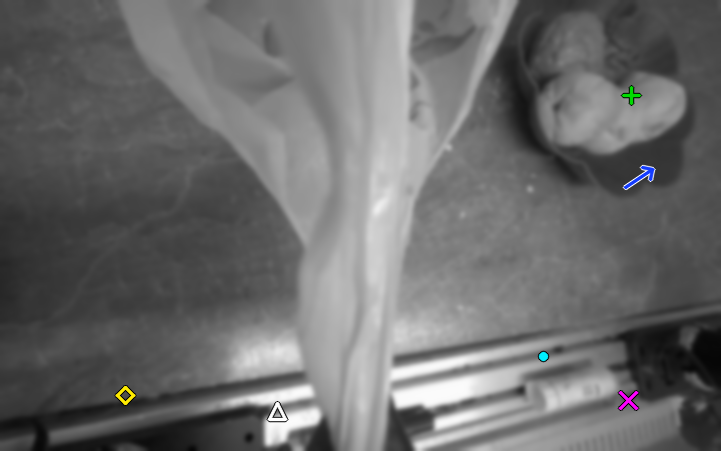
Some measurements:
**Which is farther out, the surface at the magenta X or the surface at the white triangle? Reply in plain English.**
Looking at the surface at the magenta X and the surface at the white triangle, the one further back is the surface at the magenta X.

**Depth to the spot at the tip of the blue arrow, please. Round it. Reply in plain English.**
The camera is separated from the spot at the tip of the blue arrow by 12 inches.

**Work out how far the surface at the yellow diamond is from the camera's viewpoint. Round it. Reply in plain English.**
The distance from the camera to the surface at the yellow diamond is 8 inches.

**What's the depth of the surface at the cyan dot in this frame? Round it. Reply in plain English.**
Looking through the camera, the surface at the cyan dot is about 11 inches away.

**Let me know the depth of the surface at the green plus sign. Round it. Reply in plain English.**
From the look of it, the surface at the green plus sign is 11 inches from the camera.

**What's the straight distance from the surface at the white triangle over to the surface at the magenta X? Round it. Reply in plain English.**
Measured in 3D, the distance from the surface at the white triangle to the surface at the magenta X is 15 inches.

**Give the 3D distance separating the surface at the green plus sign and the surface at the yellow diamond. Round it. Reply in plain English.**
The estimated distance from the surface at the yellow diamond to the surface at the green plus sign is 21 inches.

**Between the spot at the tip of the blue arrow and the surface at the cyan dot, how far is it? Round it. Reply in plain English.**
The surface at the cyan dot and the spot at the tip of the blue arrow are 9 inches apart.

